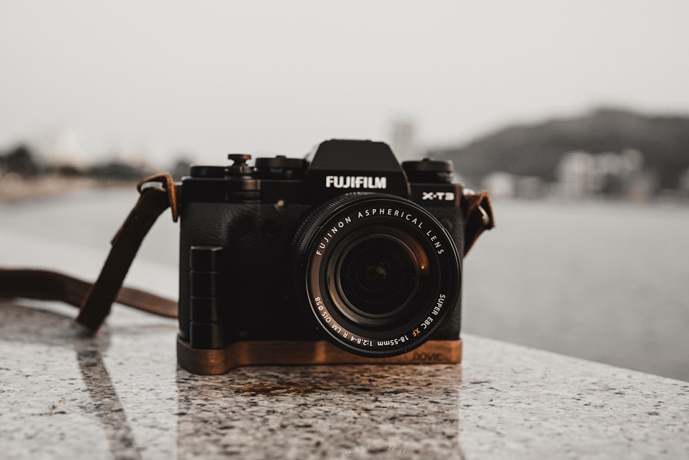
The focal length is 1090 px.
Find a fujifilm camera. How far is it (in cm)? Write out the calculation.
Pixel: (320, 260)
Opposite edges: (180, 272), (463, 247)
Size in pixels = √((463 - 180)² + (272 - 247)²) = 284 px
Physical size ≈ 12.7 cm
Distance = focal length × physical size / size in pixels = 1090 × 12.7 / 284 = 48.7 cm
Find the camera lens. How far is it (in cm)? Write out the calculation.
Pixel: (375, 273)
Opposite edges: (306, 218), (440, 324)
Size in pixels = √((440 - 306)² + (324 - 218)²) = 171 px
Physical size ≈ 7.3 cm
Distance = focal length × physical size / size in pixels = 1090 × 7.3 / 171 = 46.5 cm
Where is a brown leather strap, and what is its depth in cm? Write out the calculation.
Pixel: (127, 250)
Opposite edges: (85, 327), (167, 174)
Size in pixels = √((167 - 85)² + (327 - 174)²) = 174 px
Physical size ≈ 8.5 cm
Distance = focal length × physical size / size in pixels = 1090 × 8.5 / 174 = 53.2 cm
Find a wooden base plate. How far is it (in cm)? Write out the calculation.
Pixel: (301, 356)
Opposite edges: (177, 358), (460, 352)
Size in pixels = √((460 - 177)² + (358 - 352)²) = 283 px
Physical size ≈ 12.9 cm
Distance = focal length × physical size / size in pixels = 1090 × 12.9 / 283 = 49.7 cm
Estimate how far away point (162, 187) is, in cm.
50.8
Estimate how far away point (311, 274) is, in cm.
45.6
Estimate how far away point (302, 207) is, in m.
0.489
